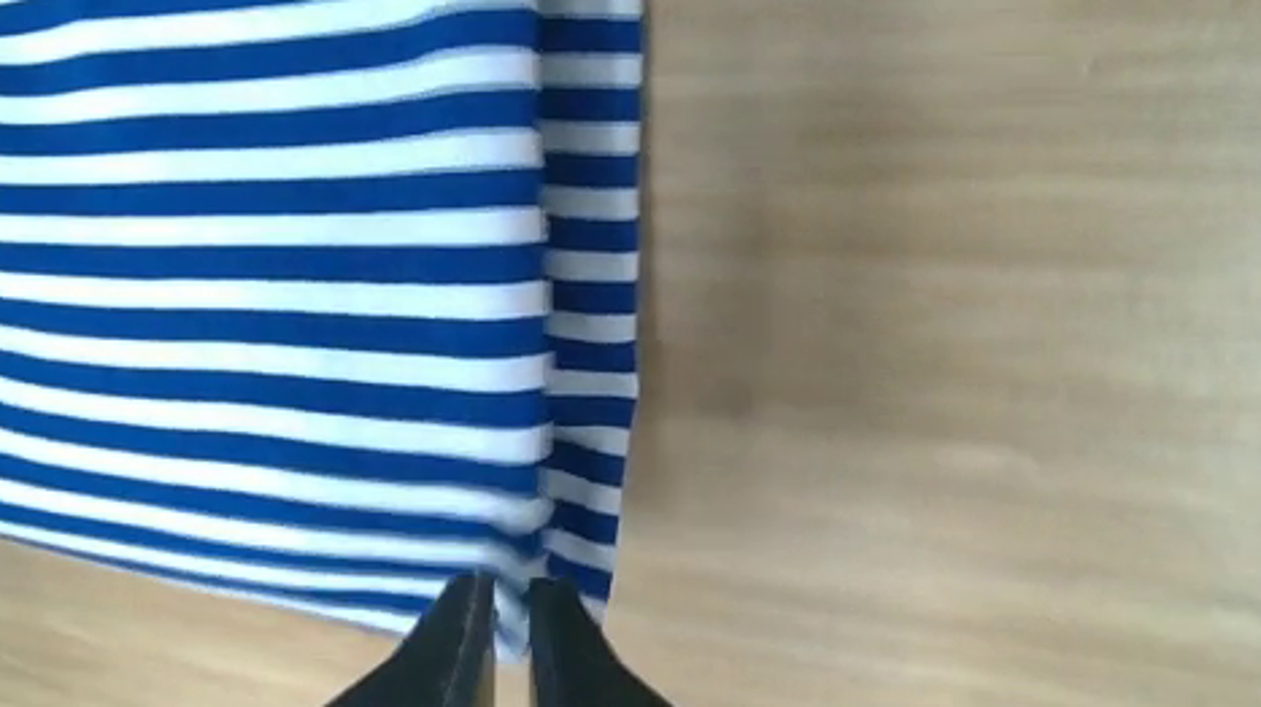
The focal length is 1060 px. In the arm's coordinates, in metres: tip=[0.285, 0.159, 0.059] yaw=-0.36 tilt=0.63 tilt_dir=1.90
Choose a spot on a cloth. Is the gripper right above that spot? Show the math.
Cloth: pixel (193, 152)
Spot straight below the gripper: (608, 489)
Gap right in the image ≈ -0.069 m
Gap up in the image ≈ 0.054 m
Image right, in the arm's axes = (cos(yaw), sin(yaw)) = (cos(-0.36), sin(-0.36)) = (0.936, -0.352)
Image up, in the arm's axes = (-sin(yaw), cos(yaw)) = (0.352, 0.936)
Move = gap right × image right + gap up × image up = -0.069 × (0.936, -0.352) + 0.054 × (0.352, 0.936) = (-0.046, 0.075) m
Goal = tip + move = (0.285, 0.159) + (-0.046, 0.075) = (0.239, 0.234) m
Distance to move = √((-0.046)² + 0.075²) = 0.088 m
Lined up (within 0.02 m)? 0.088 ≥ 0.02, so no
